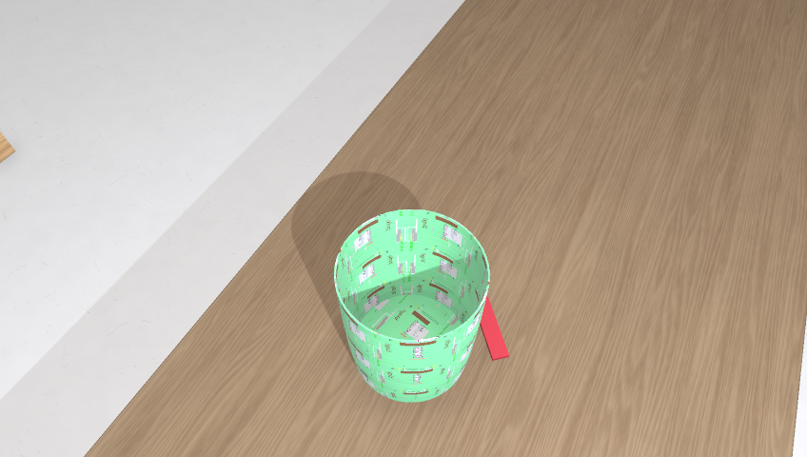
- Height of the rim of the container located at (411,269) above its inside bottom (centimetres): 15
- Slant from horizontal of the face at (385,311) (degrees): 0
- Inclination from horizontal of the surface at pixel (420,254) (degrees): 89
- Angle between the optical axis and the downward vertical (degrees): 37
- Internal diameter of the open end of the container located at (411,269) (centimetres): 13
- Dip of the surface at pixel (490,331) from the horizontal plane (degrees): 1
